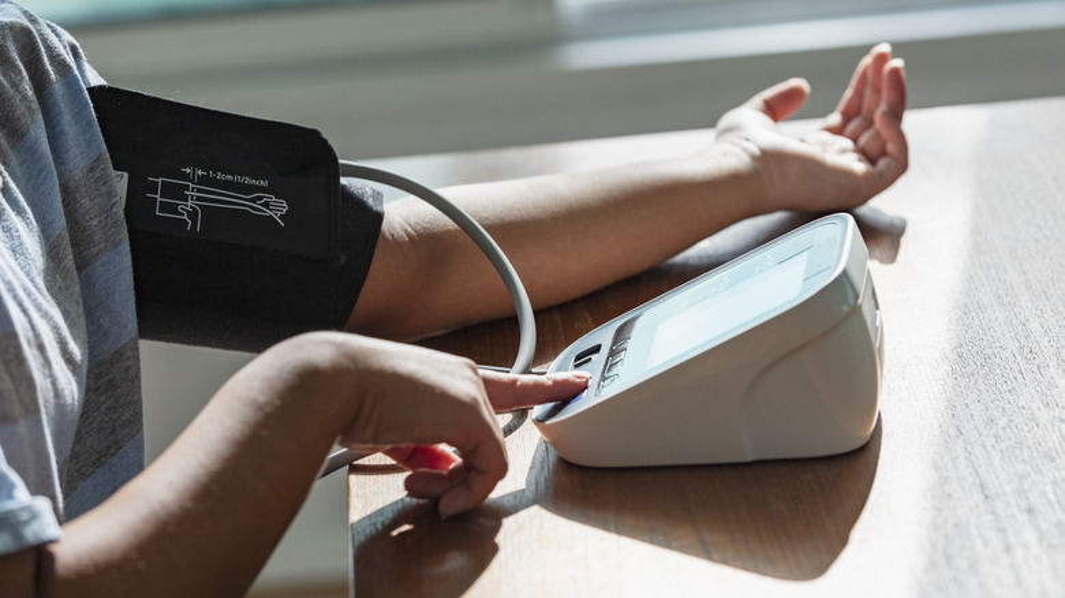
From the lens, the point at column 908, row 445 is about 0.692 m away.
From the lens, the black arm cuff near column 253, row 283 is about 0.845 m away.
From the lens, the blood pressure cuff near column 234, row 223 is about 0.836 m away.
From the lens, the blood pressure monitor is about 0.676 m away.
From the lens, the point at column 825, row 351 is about 0.668 m away.
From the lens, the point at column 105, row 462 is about 0.776 m away.
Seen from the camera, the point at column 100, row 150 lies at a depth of 0.815 m.
